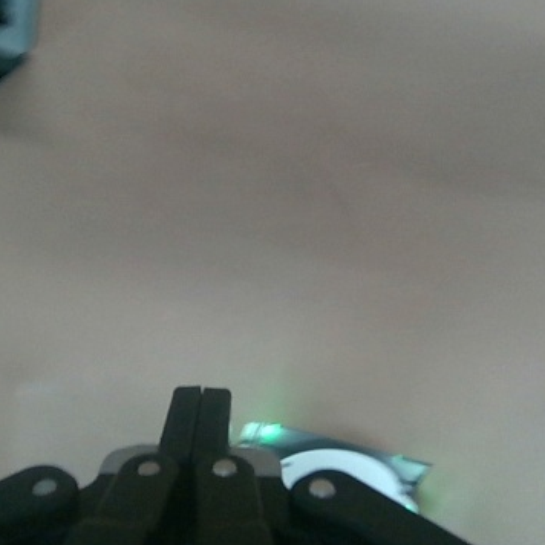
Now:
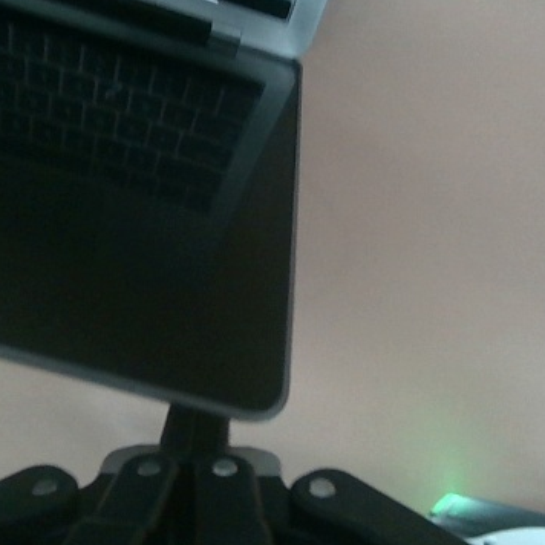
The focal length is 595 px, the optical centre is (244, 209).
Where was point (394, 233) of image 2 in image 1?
[138, 185]
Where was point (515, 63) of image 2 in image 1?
[182, 49]
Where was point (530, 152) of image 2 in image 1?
[216, 117]
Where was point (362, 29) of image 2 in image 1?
[69, 28]
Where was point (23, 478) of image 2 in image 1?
on the gripper
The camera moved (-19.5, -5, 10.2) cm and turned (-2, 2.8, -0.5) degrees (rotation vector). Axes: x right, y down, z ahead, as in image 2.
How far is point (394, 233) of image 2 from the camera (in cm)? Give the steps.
Same point in image 1: (138, 185)
Lens distortion: small
Without the rotation = (138, 185) rotated by (2, -2.8, 0.5) degrees = (108, 163)
Disparity in x = 108 - 394 = -286 px
Pixels from centre = 108 - 244 = -136 px
Depth = (focal length * move right - pixels from centre * move ahead) / disparity = (595 * (-19.5) - (-136) * 10.2) / (-286) = (-11602.5 - (-1387.2)) / (-286) = -10215.3 / (-286) = 35.7 cm
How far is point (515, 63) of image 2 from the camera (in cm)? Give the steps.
Same point in image 1: (182, 49)
Lens distortion: small
Without the rotation = (182, 49) rotated by (2, -2.8, 0.5) degrees = (153, 25)
Disparity in x = 153 - 515 = -362 px
Pixels from centre = 153 - 244 = -91 px
Depth = (focal length * move right - pixels from centre * move ahead) / disparity = (595 * (-19.5) - (-91) * 10.2) / (-362) = (-11602.5 - (-928.2)) / (-362) = -10674.3 / (-362) = 29.5 cm
